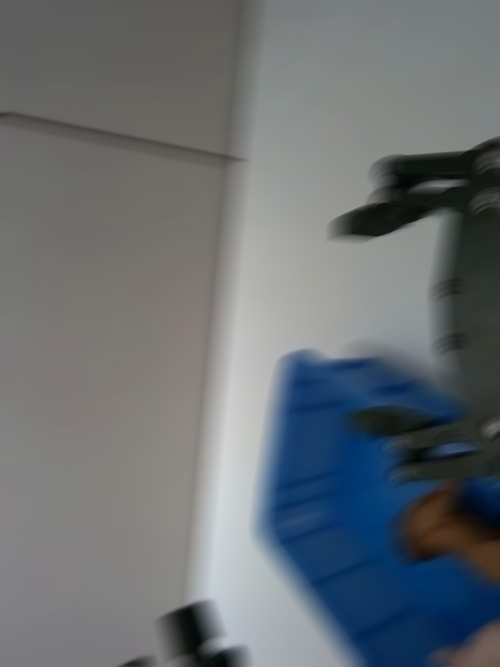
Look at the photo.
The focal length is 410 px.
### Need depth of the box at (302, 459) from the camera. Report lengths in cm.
35.8cm

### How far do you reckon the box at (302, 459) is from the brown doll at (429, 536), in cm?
12.5cm

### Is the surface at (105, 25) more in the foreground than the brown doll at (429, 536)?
No

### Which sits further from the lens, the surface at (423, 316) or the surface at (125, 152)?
The surface at (125, 152)

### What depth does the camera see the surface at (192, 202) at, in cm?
52.8cm

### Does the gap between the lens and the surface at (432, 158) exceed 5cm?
Yes

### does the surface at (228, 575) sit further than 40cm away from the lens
Yes

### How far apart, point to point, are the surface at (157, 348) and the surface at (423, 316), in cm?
35.5cm

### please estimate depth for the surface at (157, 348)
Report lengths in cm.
55.2cm

